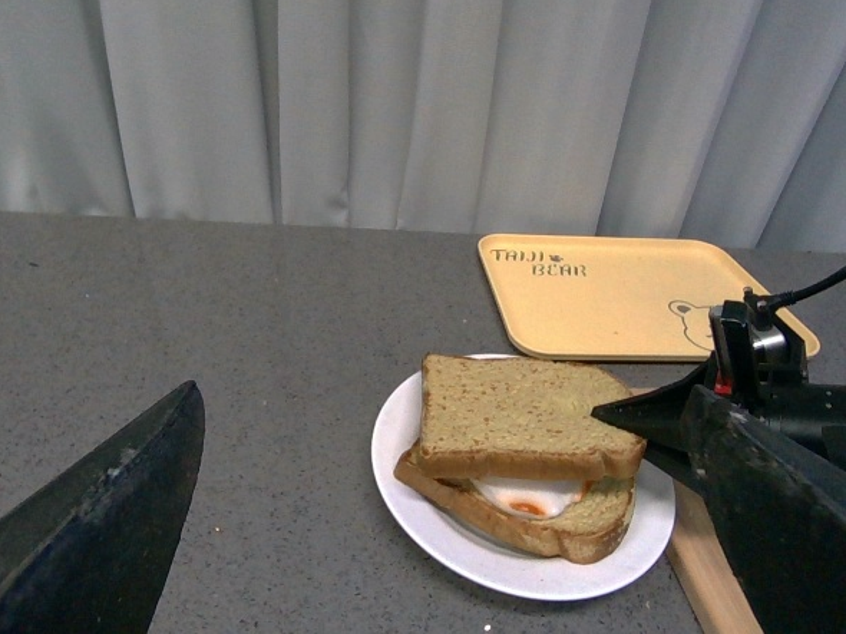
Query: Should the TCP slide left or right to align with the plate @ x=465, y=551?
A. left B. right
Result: B.
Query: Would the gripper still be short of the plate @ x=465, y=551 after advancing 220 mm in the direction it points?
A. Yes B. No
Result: B.
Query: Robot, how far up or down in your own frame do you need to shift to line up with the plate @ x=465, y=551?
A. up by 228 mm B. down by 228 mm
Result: B.
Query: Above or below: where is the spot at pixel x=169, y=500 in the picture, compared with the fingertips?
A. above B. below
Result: B.
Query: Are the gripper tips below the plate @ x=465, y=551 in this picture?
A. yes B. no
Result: B.
